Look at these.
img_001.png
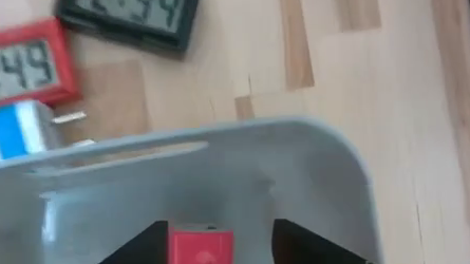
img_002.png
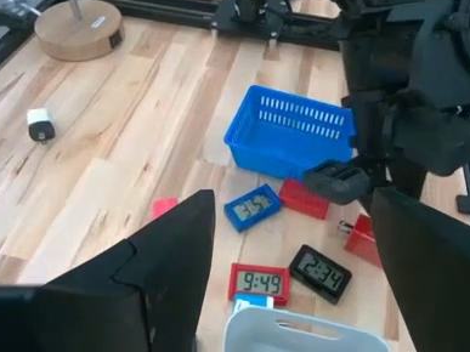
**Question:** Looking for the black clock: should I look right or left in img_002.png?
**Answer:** right

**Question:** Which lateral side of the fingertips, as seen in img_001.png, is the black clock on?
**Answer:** left

